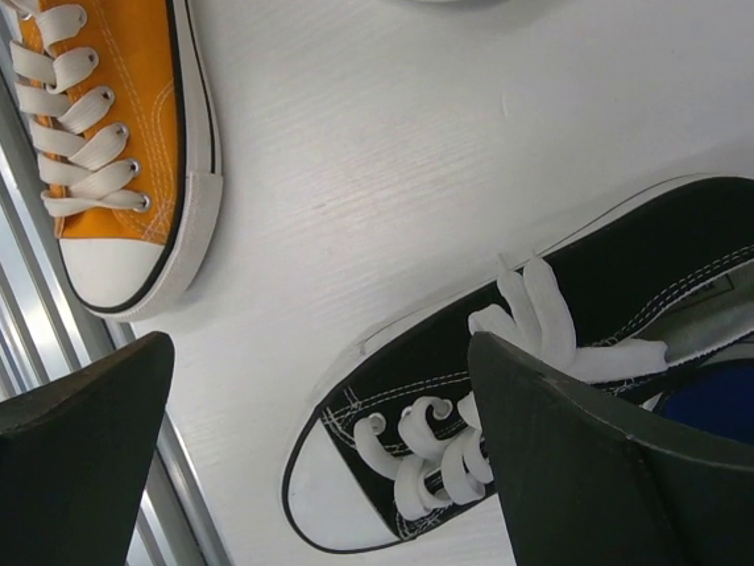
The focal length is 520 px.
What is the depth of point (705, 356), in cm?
16.8
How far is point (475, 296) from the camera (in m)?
0.22
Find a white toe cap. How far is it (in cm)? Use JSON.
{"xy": [330, 508], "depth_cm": 24.3}
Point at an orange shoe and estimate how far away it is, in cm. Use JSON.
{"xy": [111, 89], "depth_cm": 23.6}
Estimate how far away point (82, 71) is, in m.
0.22
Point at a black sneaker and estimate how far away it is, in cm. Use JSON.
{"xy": [650, 293], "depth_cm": 17.8}
